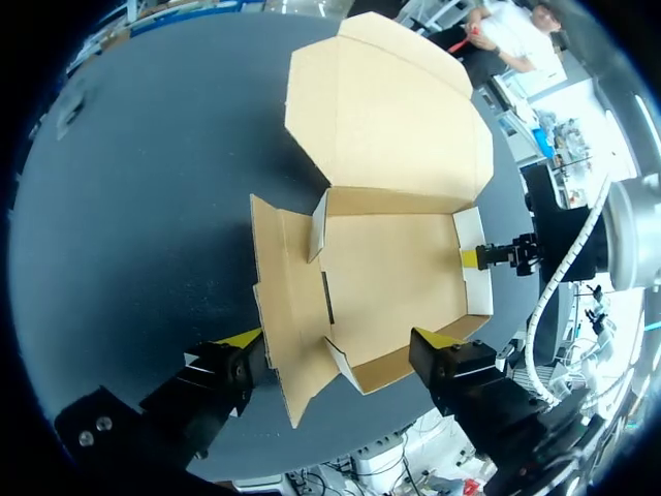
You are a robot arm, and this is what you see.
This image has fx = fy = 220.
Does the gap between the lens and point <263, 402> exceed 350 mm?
No
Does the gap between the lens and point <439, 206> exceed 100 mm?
Yes
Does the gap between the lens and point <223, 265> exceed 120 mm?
Yes
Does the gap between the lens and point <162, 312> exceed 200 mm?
No
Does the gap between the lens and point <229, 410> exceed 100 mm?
No
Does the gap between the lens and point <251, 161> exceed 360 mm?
No
